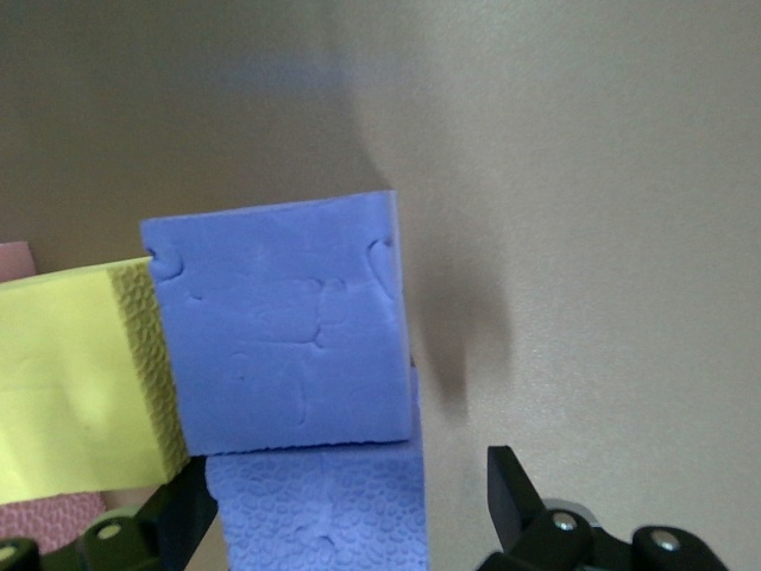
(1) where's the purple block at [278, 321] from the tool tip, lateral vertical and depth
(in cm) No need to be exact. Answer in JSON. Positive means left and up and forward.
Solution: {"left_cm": 1, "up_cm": 6, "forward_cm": -5}
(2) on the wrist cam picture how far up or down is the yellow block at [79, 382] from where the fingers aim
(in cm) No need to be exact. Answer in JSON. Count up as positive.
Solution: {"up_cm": 4}
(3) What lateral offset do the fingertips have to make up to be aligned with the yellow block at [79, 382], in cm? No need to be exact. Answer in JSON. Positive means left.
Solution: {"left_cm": 7}
